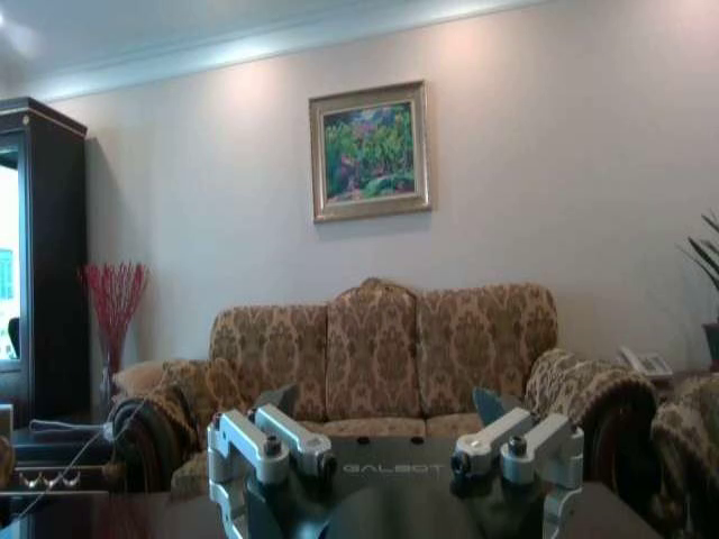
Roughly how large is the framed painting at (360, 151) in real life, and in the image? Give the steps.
True size ~ 77.7 cm
Endpoints: (312, 155), (427, 147)
Size in the image = sqrt((427 - 312)**2 + (155 - 147)**2) = 115 px
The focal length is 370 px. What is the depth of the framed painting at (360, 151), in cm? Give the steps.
Distance from the camera = focal length * true size / size in the image = 370 * 77.7 / 115 = 250.0 cm
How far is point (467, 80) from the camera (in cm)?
236.6
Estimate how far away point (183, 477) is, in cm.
154.6
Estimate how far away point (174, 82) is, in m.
2.73
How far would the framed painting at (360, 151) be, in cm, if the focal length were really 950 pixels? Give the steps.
Distance from the camera = focal length * true size / size in the image = 950 * 77.7 / 115 = 641.9 cm
